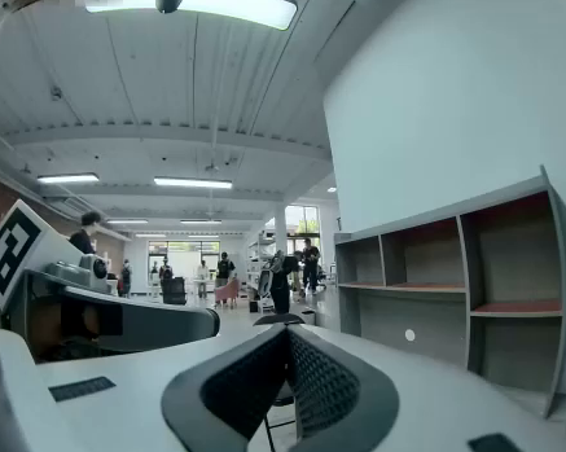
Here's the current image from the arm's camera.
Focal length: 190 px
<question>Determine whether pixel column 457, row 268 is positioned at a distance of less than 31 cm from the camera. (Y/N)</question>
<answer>N.</answer>
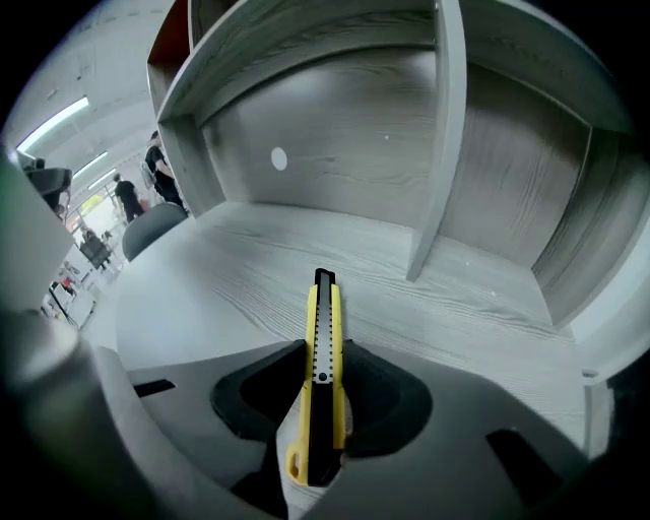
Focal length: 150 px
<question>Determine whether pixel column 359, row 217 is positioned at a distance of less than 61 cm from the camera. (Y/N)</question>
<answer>Y.</answer>
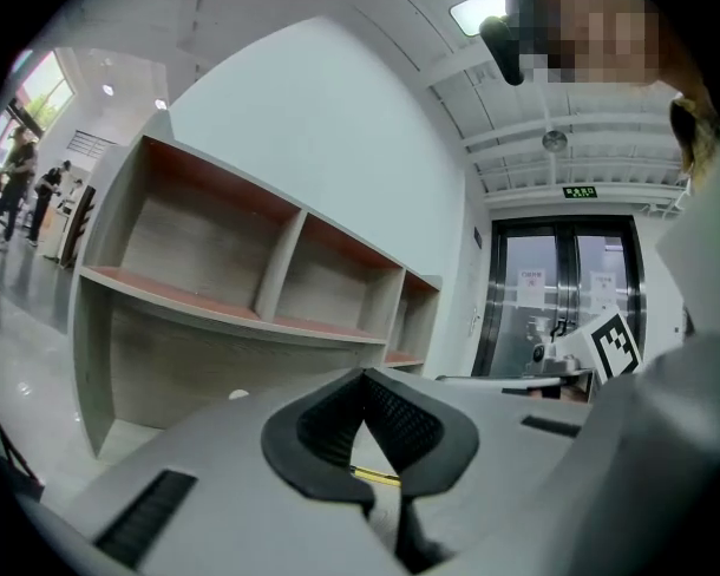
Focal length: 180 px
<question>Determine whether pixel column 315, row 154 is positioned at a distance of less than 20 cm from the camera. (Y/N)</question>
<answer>N.</answer>
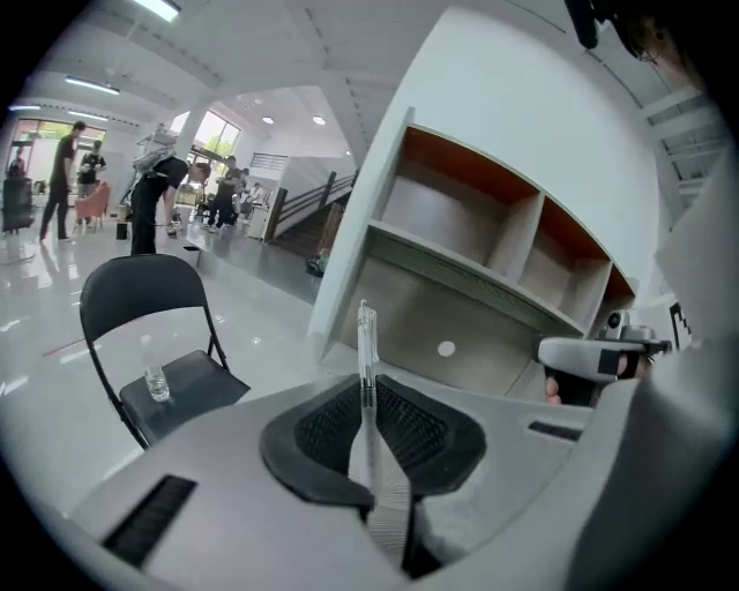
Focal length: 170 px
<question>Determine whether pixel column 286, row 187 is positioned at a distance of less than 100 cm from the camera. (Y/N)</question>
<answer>N.</answer>
